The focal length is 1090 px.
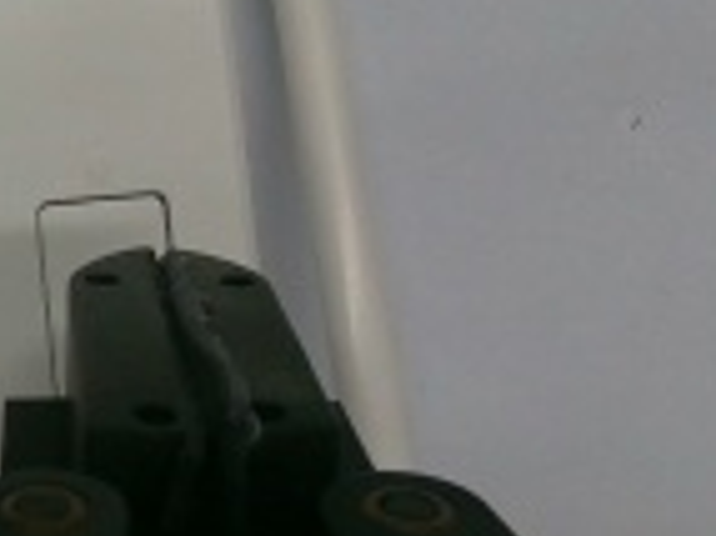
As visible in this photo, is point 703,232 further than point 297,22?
Yes

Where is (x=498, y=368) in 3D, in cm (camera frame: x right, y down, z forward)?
(1.7, 1.3, 14.9)

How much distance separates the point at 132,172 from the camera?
0.372ft

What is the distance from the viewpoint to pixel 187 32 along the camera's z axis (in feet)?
0.38

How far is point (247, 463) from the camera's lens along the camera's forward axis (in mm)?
74

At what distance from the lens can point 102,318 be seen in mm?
87

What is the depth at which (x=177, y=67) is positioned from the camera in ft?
0.38

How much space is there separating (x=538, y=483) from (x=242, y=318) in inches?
2.86

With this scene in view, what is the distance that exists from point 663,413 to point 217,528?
3.59 inches

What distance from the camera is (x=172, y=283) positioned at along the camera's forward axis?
0.309 ft

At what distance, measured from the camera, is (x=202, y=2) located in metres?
0.12

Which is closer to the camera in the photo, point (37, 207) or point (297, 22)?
point (37, 207)

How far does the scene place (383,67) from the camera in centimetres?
14.8

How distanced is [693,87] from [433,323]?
0.05m

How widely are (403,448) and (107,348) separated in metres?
0.05

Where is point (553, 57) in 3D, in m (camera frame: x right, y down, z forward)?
(0.024, -0.027, 0.155)

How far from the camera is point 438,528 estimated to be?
0.07 metres

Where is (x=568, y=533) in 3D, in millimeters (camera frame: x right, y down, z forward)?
(26, 35, 150)

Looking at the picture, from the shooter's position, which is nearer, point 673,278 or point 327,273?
point 327,273

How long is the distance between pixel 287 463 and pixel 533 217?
0.08 m

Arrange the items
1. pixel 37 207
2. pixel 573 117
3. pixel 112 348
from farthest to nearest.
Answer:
pixel 573 117 > pixel 37 207 > pixel 112 348

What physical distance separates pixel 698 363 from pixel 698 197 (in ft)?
0.07

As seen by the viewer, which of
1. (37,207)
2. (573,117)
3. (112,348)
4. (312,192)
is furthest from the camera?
(573,117)
